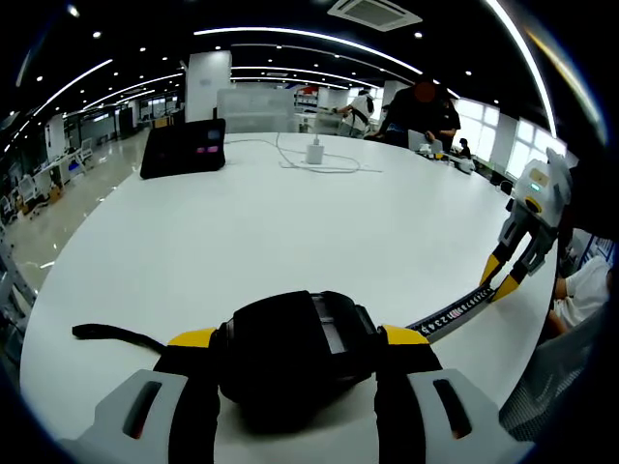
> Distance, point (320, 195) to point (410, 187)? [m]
Roughly 0.305 m in a straight line.
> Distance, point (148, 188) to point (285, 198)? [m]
Roughly 0.322 m in a straight line.
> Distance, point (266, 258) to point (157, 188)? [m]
Roughly 0.338 m in a straight line.
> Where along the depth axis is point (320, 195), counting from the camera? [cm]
It's roughly 38.3 cm from the lens.
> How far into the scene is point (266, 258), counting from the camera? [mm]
About 230 mm from the camera.
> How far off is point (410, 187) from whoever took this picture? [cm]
51.4 cm from the camera.
